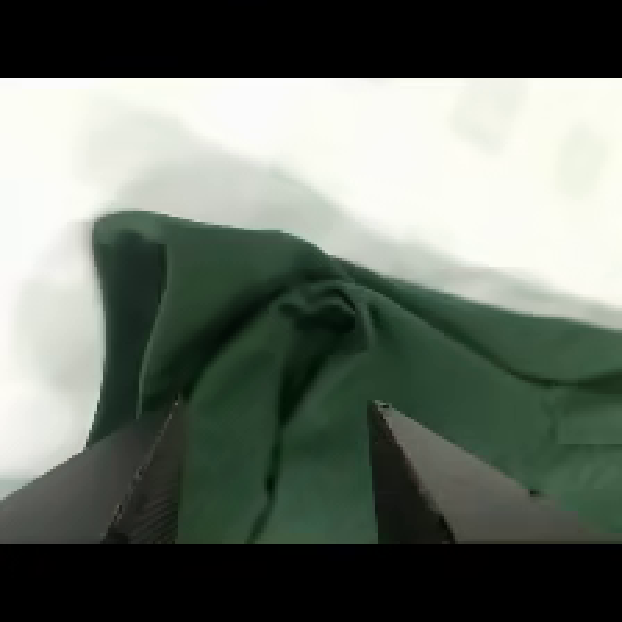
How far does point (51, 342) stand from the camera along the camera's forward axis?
0.262 meters

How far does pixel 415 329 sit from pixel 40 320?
0.569 ft

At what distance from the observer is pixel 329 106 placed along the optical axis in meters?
0.284

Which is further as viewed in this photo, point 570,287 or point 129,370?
point 570,287

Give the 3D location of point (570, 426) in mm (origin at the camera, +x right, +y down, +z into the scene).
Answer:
(169, 63, 402)

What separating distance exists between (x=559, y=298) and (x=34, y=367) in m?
0.297

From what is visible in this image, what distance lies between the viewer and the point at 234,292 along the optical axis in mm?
280

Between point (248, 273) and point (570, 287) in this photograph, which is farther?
point (570, 287)

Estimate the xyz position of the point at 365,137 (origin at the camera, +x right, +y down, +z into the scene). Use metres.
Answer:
(0.034, -0.082, 0.297)

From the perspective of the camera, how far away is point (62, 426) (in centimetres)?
27.5

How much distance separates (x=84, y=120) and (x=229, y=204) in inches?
2.60

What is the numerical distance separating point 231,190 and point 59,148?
70mm

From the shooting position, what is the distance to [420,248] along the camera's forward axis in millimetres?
335

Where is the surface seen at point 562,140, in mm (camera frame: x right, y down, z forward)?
(144, -96, 353)

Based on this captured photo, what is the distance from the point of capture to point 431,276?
13.60 inches

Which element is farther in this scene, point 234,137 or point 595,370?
point 595,370

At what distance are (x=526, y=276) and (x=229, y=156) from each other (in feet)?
0.644

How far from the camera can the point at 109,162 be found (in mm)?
249

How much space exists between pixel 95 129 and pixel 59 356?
90mm

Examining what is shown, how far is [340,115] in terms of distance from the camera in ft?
0.943

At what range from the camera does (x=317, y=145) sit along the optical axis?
0.288m
